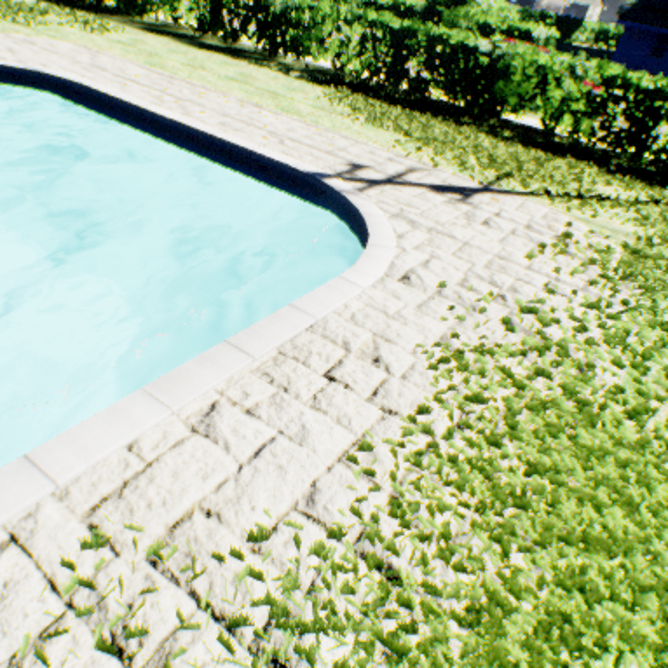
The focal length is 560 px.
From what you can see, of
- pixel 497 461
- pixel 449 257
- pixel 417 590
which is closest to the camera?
pixel 417 590

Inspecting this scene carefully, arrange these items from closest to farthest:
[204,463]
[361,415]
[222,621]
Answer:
[222,621] → [204,463] → [361,415]

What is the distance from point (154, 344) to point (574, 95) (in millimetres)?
11492

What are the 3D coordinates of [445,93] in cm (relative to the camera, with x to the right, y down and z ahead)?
(275, -602, 1386)

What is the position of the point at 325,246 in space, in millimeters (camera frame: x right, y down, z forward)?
(-149, -1315, 8295)

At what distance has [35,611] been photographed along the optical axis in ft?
8.07

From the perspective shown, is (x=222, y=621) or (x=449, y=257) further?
(x=449, y=257)

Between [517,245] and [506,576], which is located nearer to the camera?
[506,576]

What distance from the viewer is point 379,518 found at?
3.22 m

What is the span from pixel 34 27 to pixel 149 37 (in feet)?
10.4

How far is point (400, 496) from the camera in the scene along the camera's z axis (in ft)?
11.3

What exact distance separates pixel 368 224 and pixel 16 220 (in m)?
8.58

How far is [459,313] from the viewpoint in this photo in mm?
5520

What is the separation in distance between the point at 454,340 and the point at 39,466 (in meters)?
3.45

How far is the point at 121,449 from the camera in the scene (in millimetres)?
3295

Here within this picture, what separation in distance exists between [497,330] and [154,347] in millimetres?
5590

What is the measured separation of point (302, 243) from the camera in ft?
28.5

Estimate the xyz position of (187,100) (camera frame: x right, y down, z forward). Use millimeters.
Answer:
(-2865, -4555, 10522)

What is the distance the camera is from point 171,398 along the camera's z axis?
3672 mm

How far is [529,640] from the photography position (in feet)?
9.19

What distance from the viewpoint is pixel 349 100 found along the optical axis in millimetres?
13388

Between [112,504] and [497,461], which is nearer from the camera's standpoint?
[112,504]

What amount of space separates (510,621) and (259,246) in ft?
24.0
